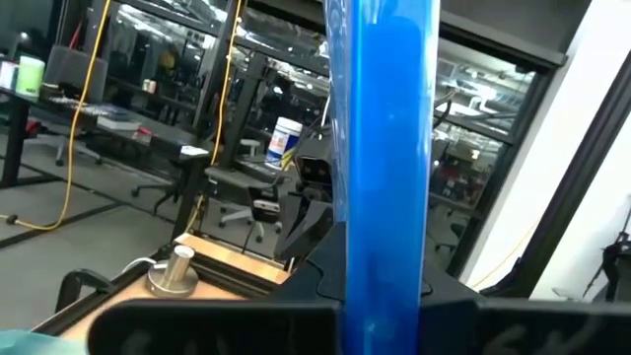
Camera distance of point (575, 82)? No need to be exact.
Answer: 3.1 m
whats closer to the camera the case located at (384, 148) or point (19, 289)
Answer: The case located at (384, 148)
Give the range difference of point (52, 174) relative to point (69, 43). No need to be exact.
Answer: -0.5 m
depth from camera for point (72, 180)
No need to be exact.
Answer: 2.9 m
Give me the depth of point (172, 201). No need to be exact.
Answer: 3.2 m
